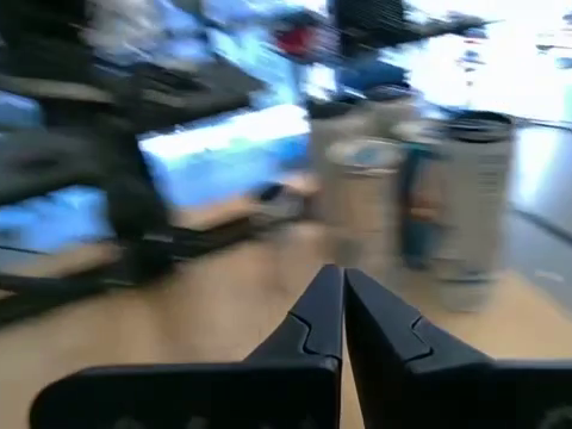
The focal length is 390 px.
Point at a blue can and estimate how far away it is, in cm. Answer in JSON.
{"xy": [418, 132], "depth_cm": 31.2}
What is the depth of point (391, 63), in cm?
291.6
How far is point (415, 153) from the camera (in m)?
0.304
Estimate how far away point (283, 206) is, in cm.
50.7
